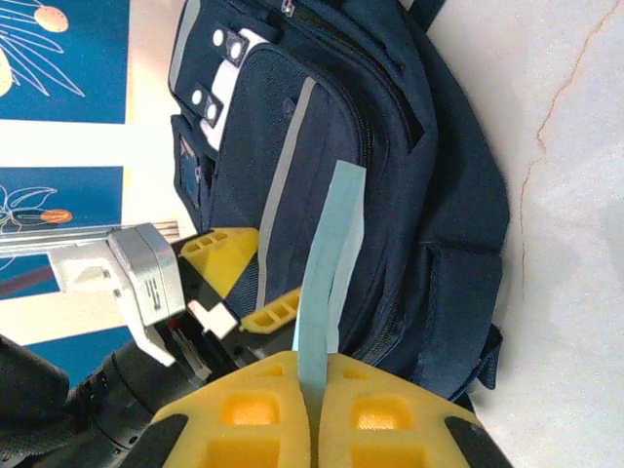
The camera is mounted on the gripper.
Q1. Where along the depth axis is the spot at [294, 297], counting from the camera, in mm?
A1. Roughly 236 millimetres.

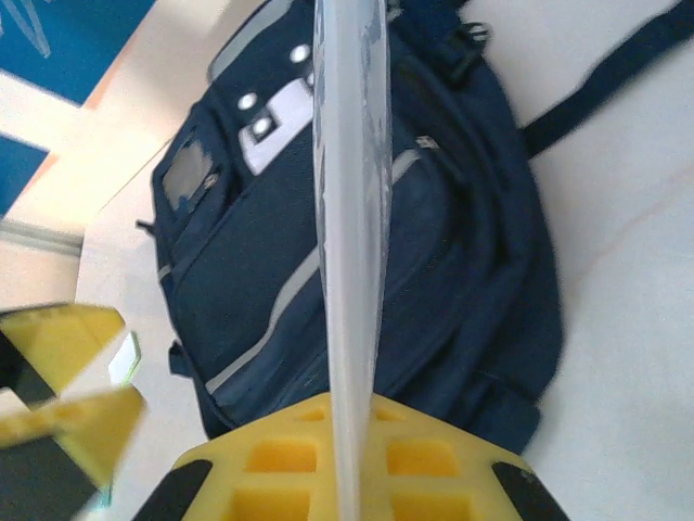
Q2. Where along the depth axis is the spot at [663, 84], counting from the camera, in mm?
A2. Roughly 236 millimetres.

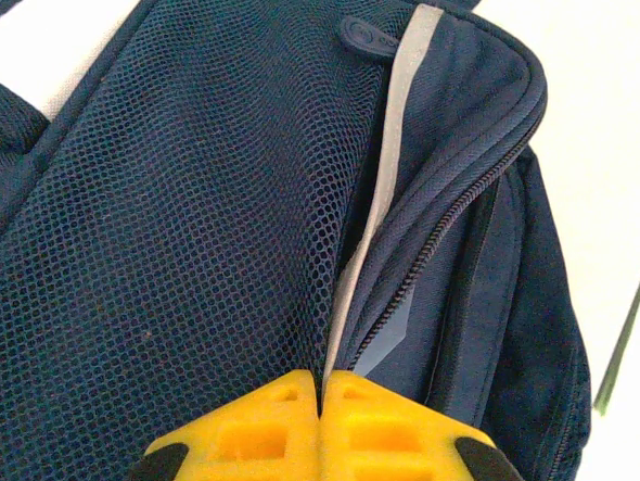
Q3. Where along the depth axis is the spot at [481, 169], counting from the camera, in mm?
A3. Roughly 122 millimetres.

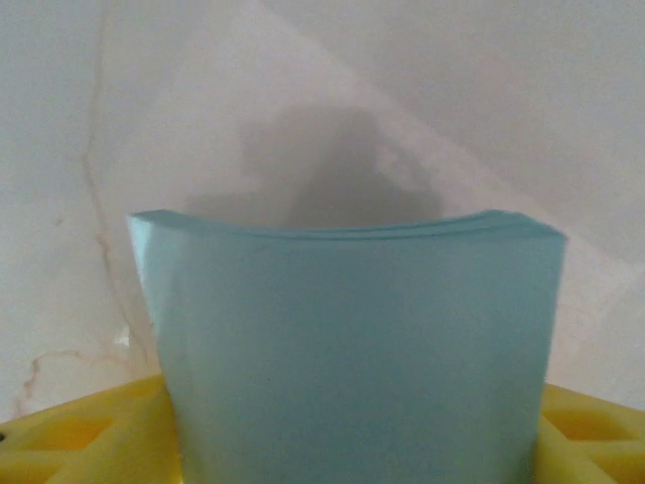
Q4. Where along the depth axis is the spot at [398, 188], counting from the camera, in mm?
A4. Roughly 88 millimetres.

